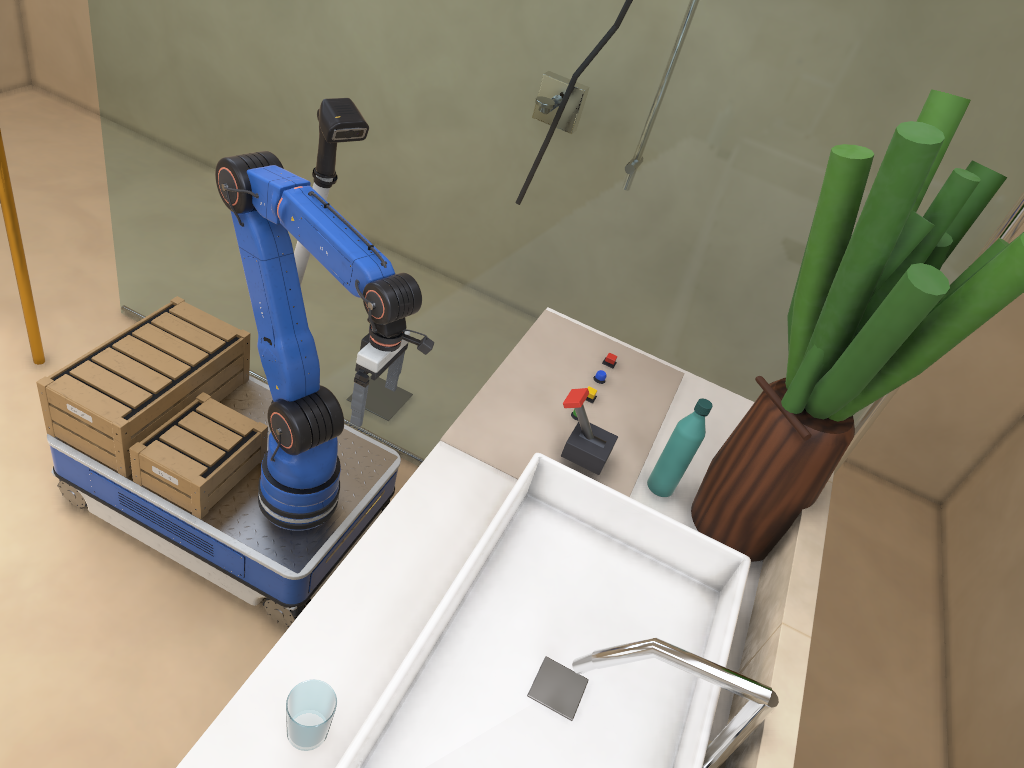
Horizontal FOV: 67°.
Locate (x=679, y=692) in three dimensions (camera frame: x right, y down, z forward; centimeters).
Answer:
(27.9, 51.3, 129.3)

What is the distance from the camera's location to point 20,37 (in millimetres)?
3857

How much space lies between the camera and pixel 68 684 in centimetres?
189.4

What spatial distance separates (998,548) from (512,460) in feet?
6.40

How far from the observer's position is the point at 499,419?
1698 millimetres

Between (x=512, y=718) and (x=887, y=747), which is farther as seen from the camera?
(x=887, y=747)

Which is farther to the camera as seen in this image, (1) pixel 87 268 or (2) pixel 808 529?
(1) pixel 87 268

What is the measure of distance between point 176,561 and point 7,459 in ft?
2.16

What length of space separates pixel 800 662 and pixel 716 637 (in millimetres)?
156

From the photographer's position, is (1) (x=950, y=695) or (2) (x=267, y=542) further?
(1) (x=950, y=695)

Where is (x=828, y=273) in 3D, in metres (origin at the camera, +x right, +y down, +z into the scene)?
(0.501, -0.175, 1.230)

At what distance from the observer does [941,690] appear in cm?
250.8

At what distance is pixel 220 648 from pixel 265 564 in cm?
29.4

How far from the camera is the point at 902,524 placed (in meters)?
3.07

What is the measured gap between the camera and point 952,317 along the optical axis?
43.88 inches

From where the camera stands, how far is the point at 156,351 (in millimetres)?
2164

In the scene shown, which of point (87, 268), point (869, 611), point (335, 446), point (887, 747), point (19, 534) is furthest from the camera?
point (87, 268)

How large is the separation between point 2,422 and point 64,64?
2.33 metres

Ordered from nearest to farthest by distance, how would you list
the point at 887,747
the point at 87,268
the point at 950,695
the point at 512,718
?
the point at 512,718 → the point at 887,747 → the point at 950,695 → the point at 87,268

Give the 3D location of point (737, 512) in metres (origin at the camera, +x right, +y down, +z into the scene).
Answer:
(0.431, 0.246, 1.487)

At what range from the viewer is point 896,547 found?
2.96 metres

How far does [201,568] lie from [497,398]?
1010 millimetres

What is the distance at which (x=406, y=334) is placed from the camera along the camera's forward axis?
1.53 metres
